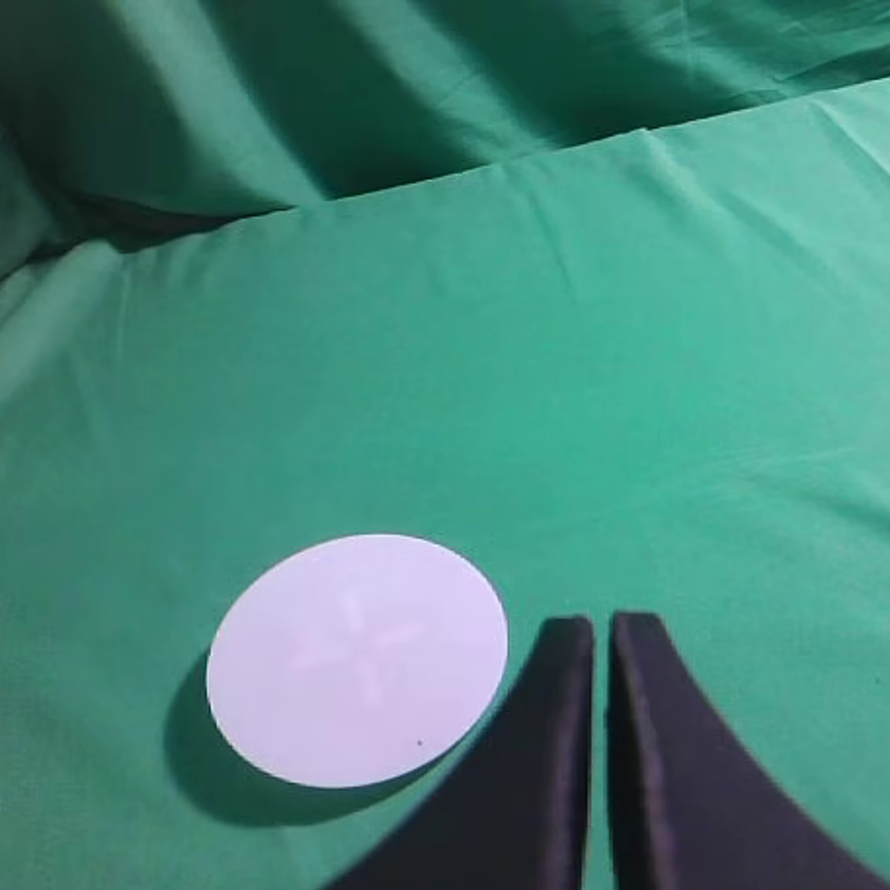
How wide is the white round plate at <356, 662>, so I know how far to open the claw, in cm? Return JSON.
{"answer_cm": 11.7}
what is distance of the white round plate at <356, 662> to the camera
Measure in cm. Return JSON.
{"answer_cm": 38.5}
